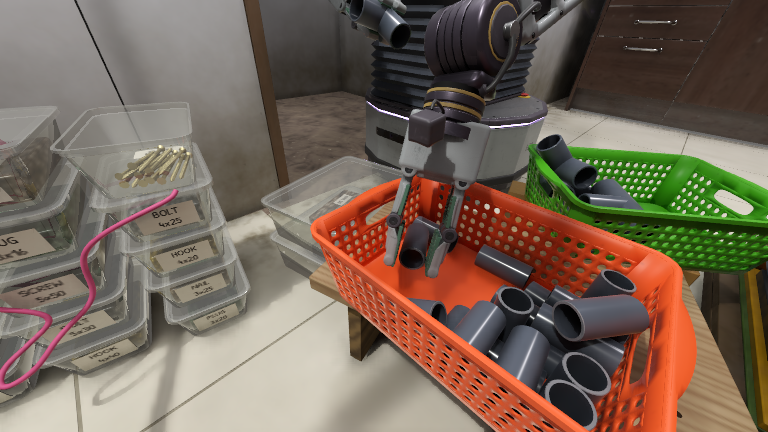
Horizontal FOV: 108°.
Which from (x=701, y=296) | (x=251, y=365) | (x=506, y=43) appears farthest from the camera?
(x=701, y=296)

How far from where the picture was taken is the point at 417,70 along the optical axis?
0.695 m

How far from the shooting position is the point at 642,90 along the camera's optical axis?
1632 millimetres

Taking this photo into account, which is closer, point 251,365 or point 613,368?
point 613,368

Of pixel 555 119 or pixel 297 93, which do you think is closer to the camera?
pixel 555 119

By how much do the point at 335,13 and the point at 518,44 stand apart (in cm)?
207.2

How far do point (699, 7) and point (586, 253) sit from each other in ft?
6.578

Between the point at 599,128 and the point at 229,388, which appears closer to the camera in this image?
the point at 229,388

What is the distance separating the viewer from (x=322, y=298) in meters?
0.549

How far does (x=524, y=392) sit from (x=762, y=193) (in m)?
0.538

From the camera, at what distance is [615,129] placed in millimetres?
1605

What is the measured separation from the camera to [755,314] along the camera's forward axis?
47.4cm

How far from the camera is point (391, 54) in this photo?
2.413 ft

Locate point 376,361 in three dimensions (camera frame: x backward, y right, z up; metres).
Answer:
(-0.451, -0.012, -0.233)

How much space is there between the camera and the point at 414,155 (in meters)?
0.285

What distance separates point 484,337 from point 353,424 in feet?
0.858

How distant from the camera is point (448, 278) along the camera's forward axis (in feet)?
1.218

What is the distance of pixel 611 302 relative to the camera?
0.761 feet

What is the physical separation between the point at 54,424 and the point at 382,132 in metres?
0.826

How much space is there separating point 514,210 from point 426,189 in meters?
0.130

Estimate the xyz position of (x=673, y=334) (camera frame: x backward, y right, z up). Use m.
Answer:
(-0.203, 0.209, -0.085)

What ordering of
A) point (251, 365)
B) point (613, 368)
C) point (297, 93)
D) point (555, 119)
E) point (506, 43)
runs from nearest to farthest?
point (613, 368) → point (506, 43) → point (251, 365) → point (555, 119) → point (297, 93)

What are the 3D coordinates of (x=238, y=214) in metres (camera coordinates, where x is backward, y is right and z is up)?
(-0.755, -0.391, 0.004)
